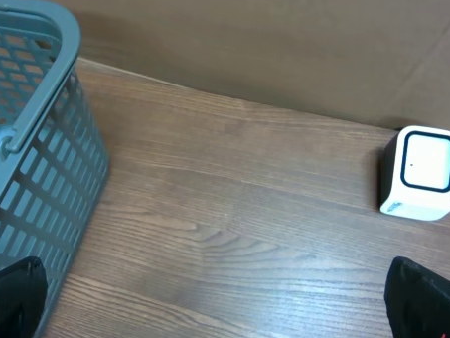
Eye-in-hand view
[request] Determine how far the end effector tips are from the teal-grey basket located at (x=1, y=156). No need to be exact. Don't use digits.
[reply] twenty-six centimetres
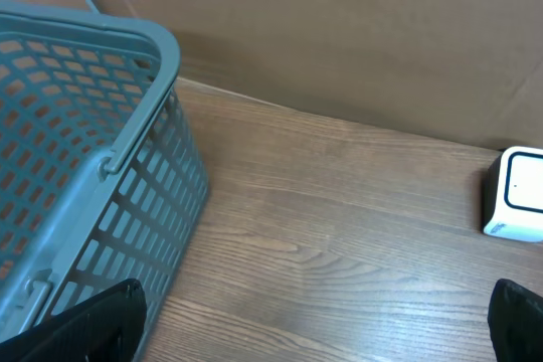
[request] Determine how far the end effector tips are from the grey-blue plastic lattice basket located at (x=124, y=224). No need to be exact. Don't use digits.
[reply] twenty-nine centimetres
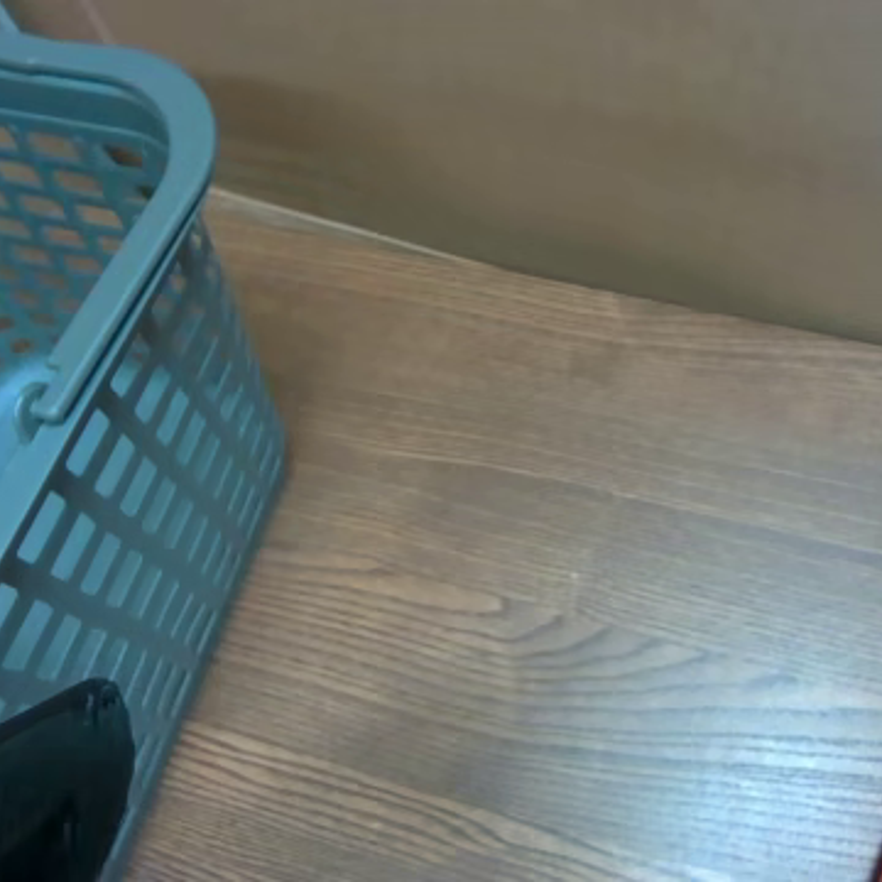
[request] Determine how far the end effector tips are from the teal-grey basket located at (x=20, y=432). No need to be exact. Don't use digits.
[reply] twenty-six centimetres
